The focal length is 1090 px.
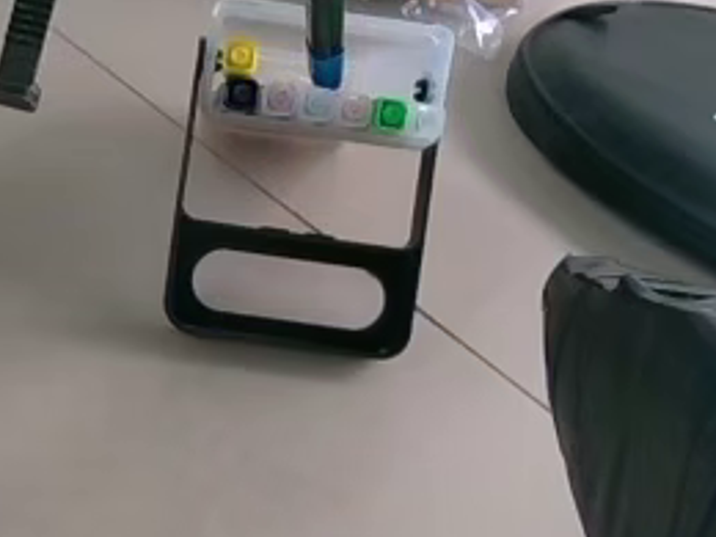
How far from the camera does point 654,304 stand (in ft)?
0.287

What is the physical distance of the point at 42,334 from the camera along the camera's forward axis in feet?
1.082

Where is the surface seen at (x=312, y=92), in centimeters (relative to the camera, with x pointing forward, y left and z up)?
(32.4, 1.4, 5.2)

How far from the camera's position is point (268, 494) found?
30.5cm

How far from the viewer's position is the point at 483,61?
0.549 m

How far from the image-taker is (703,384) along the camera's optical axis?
0.260 feet

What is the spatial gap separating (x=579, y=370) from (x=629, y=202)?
371mm

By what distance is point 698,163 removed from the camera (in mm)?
453

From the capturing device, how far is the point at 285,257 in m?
0.343

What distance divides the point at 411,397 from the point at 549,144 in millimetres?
176

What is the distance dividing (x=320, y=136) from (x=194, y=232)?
50mm

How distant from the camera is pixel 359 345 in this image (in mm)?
355

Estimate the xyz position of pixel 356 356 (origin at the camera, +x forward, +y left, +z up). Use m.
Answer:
(0.359, 0.002, -0.028)

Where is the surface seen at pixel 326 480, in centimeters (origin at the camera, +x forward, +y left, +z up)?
(31.5, 1.0, -6.0)

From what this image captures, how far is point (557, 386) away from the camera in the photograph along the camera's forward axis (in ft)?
0.345
